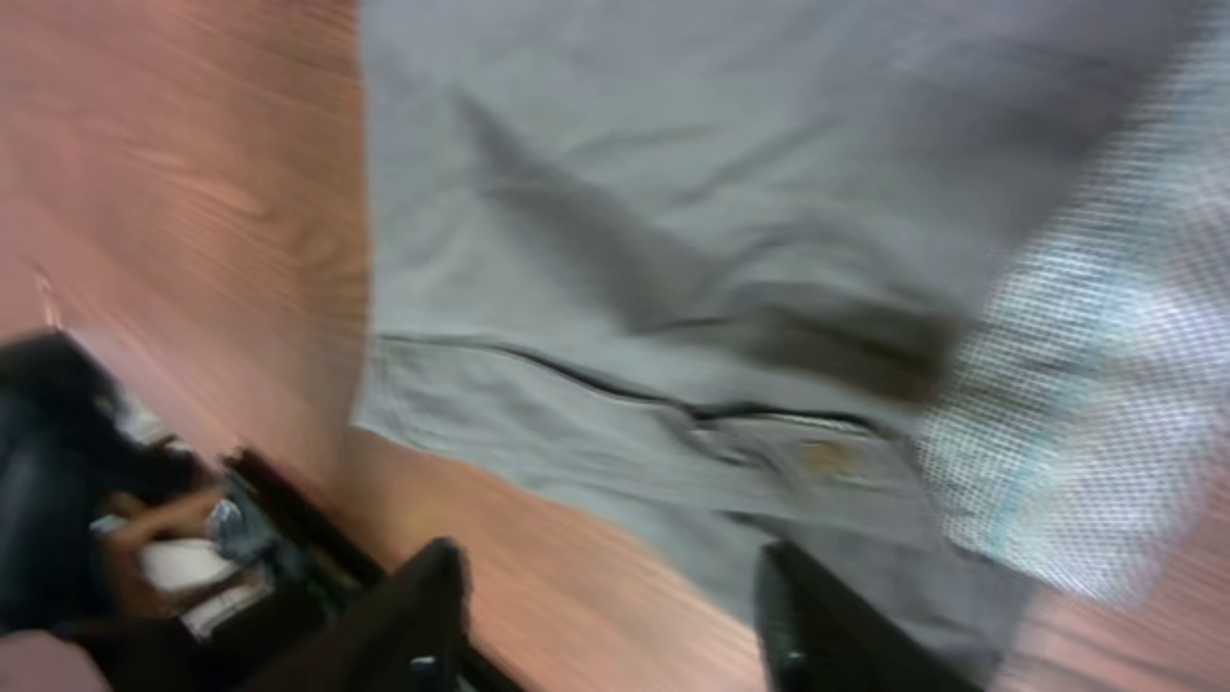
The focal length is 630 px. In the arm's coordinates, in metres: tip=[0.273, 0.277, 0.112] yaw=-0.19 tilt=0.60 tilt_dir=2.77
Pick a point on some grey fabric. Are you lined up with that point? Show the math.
Grey fabric: at (1079, 425)
Spot straight below the gripper: (833, 351)
Offset right in the picture ≈ 0.063 m
Offset up in the picture ≈ -0.006 m
Picture right, in the arm's axes = (cos(yaw), sin(yaw)) = (cos(-0.19), sin(-0.19)) = (0.982, -0.189)
Picture up, in the arm's axes = (-sin(yaw), cos(yaw)) = (0.189, 0.982)
Move = offset right × picture right + offset up × picture up = 0.063 × (0.982, -0.189) + (-0.006) × (0.189, 0.982) = (0.061, -0.018) m
Goal = tip + move = (0.273, 0.277) + (0.061, -0.018) = (0.334, 0.259) m
Length of the move = √(0.061² + (-0.018)²) = 0.064 m
Lined up (within 0.02 m)? 0.064 ≥ 0.02, so no
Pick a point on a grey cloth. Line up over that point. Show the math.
Grey cloth: at (715, 193)
Spot straight below the gripper: (833, 351)
Offset right in the picture ≈ -0.042 m
Offset up in the picture ≈ 0.045 m
Picture right, in the arm's axes = (cos(yaw), sin(yaw)) = (cos(-0.19), sin(-0.19)) = (0.982, -0.189)
Picture up, in the arm's axes = (-sin(yaw), cos(yaw)) = (0.189, 0.982)
Move = offset right × picture right + offset up × picture up = -0.042 × (0.982, -0.189) + 0.045 × (0.189, 0.982) = (-0.033, 0.052) m
Goal = tip + move = (0.273, 0.277) + (-0.033, 0.052) = (0.240, 0.329) m
Length of the move = √((-0.033)² + 0.052²) = 0.062 m
Lined up to begin with (within 0.02 m)? 0.062 ≥ 0.02, so no
